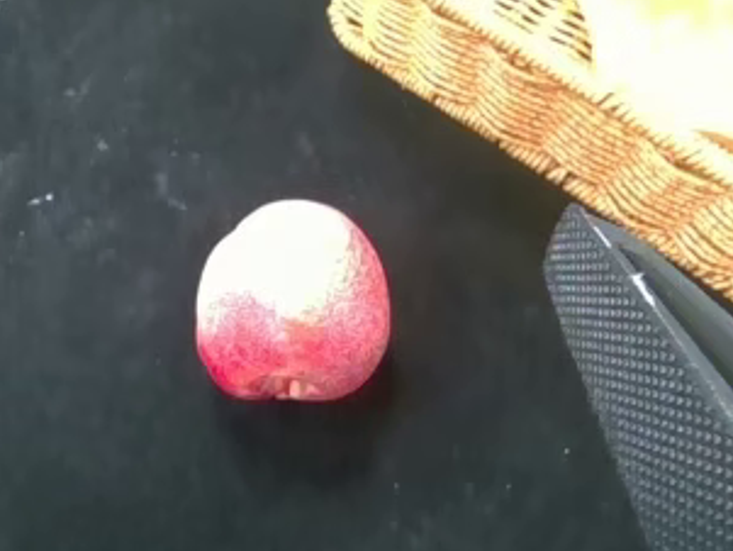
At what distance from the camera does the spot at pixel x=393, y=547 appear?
29.0 cm

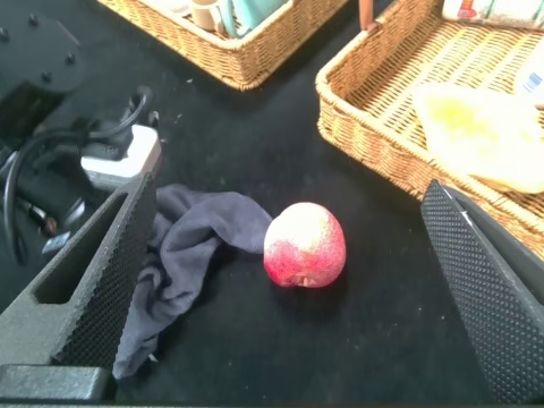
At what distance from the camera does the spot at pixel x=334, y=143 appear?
38.7 cm

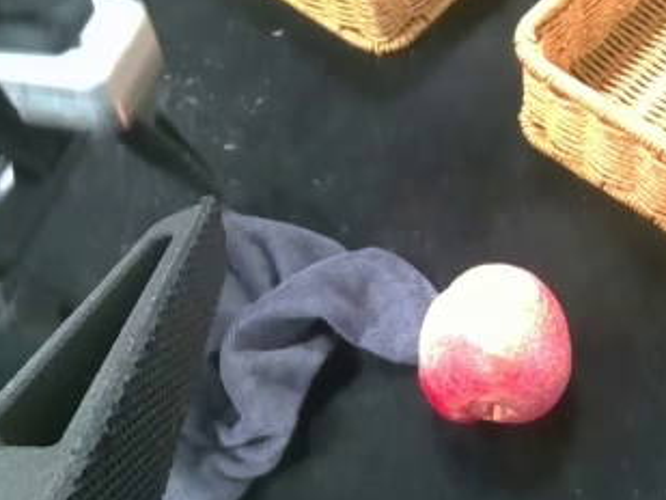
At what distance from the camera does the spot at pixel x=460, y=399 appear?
29.3 cm

